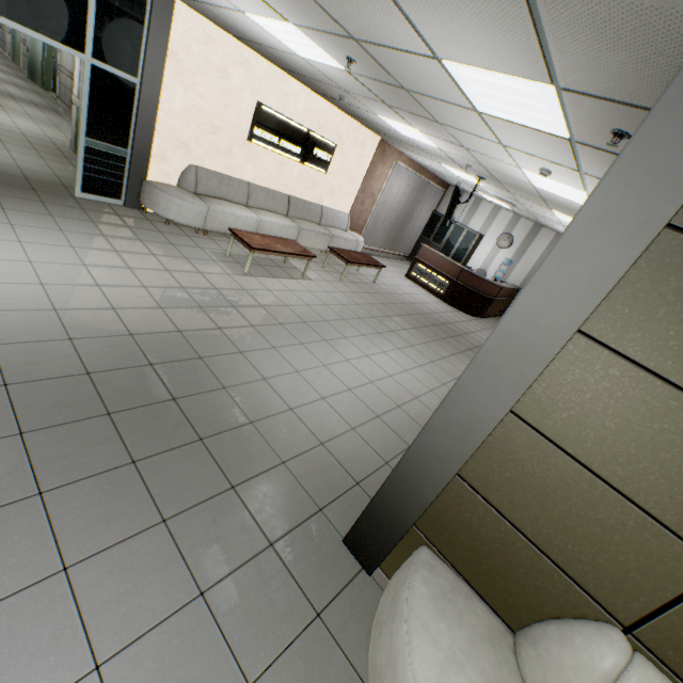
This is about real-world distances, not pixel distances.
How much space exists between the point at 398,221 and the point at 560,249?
1168cm

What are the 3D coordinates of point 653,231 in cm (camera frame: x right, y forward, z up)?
(122, 133, 43)

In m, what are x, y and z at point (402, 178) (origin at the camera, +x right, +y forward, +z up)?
(2.02, 11.23, 5.35)

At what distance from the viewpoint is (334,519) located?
2.68 m

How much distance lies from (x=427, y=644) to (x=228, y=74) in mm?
8198

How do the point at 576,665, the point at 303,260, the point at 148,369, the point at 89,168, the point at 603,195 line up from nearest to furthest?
the point at 603,195
the point at 576,665
the point at 148,369
the point at 89,168
the point at 303,260

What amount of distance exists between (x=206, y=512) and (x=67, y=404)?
1.34 m

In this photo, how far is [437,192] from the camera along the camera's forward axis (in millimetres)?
13078

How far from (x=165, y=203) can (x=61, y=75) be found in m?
10.4

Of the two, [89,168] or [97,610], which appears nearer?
[97,610]

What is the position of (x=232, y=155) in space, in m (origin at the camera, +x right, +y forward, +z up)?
(-2.28, 7.13, 3.89)

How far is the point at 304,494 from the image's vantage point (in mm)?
2756

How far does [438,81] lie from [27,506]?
456 cm

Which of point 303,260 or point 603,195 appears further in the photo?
point 303,260

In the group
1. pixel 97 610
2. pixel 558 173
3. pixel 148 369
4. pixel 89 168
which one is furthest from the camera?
pixel 89 168

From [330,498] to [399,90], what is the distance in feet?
15.2

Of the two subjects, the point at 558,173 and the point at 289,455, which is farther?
the point at 558,173

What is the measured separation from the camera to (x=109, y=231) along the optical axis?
525 cm

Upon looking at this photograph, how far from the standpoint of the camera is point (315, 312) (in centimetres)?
593

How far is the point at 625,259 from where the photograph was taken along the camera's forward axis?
4.57 feet

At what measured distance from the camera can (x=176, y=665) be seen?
1652 millimetres

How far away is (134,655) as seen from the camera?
1622 millimetres

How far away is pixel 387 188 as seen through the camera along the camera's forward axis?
1095cm
